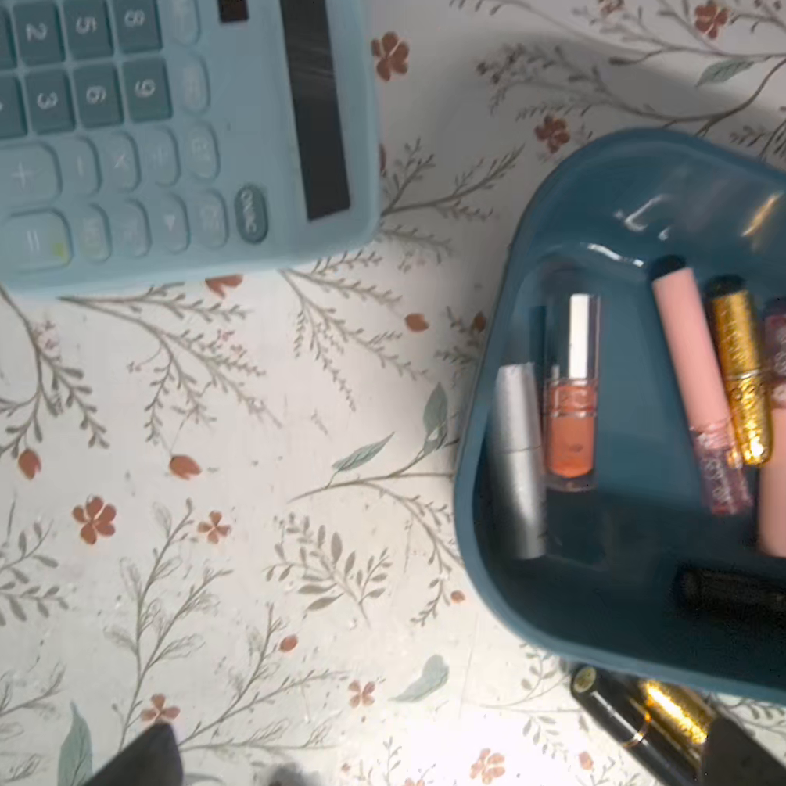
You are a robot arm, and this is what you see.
Which ways, and how much each, should the gripper shift so its fingertips land on the gold glitter lipstick at pixel (736,330)? Tell me briefly.
13.1cm to the right, 2.8cm up and 16.4cm forward, relative to the hand.
What's the planar correction from the current tool axis to the pale blue calculator at pixel (167,109)? Tell me briefly.
Slide 9.4cm to the left and 10.5cm up.
What's the approach distance from the fingertips to the pale blue calculator at pixel (167,109)? Tell me briefly.
Estimated 15.2cm.
